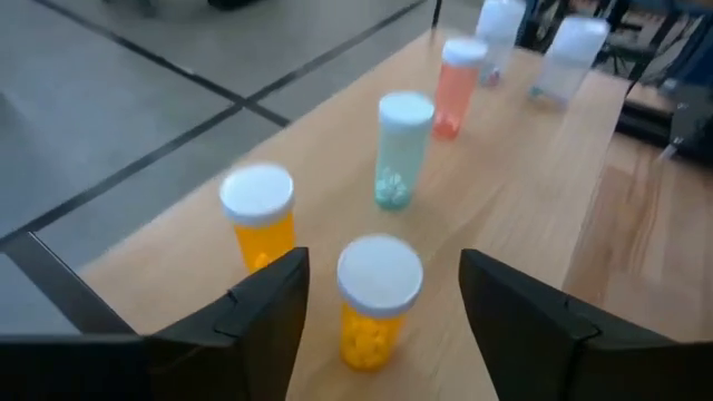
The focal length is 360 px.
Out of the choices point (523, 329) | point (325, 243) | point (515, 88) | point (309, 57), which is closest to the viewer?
point (523, 329)

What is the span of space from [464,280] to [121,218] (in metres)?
1.677

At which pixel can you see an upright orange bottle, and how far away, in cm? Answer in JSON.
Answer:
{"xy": [374, 300], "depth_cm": 10.5}

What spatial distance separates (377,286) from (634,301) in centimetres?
35.9

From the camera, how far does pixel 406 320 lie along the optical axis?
0.542 feet

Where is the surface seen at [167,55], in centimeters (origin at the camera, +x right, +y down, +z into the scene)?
(-129.7, -100.7, 242.8)

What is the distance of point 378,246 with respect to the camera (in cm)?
11.9

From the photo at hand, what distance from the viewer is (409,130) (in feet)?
0.561

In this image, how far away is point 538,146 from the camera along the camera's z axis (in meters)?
0.262

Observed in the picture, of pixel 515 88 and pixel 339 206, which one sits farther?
pixel 515 88

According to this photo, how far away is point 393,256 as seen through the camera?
0.116 meters

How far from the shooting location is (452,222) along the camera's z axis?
8.17 inches

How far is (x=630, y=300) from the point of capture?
34.6 centimetres

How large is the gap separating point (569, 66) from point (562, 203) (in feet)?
0.409

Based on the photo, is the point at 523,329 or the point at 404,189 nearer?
the point at 523,329

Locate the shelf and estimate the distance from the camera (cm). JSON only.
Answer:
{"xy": [524, 201], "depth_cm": 22.2}

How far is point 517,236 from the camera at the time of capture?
0.203 m

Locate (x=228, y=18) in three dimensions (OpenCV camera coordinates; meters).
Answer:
(-1.059, -1.509, 2.920)

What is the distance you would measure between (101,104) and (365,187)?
234.9 centimetres
